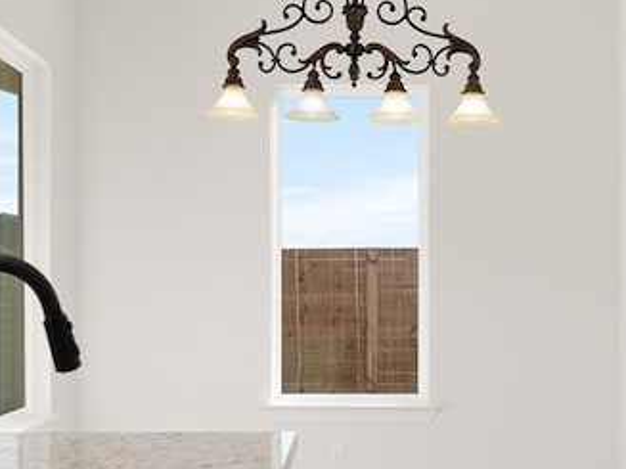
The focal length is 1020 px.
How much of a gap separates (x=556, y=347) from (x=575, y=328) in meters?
0.15

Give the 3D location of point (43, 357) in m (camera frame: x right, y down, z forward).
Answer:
(-1.35, 0.61, 5.14)

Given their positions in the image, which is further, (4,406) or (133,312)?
(133,312)

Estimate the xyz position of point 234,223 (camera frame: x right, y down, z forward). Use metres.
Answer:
(-0.43, -0.06, 5.66)

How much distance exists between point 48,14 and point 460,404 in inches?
116

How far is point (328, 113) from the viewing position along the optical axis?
3.43m

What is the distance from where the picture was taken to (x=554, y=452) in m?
5.51

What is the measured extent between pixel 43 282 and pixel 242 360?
4234mm

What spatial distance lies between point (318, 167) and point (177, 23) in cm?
110

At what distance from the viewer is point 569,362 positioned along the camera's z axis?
553cm

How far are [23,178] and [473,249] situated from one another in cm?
238

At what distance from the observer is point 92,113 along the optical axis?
572 centimetres

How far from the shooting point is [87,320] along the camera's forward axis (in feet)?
18.5

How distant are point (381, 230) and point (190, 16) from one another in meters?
1.58

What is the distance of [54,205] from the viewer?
17.3 ft

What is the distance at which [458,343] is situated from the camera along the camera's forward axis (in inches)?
220

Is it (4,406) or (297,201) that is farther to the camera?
(297,201)

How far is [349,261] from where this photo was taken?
19.0ft

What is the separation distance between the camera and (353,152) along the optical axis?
5827mm

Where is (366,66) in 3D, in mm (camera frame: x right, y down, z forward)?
(303, -940, 5792)

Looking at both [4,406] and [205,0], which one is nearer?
[4,406]
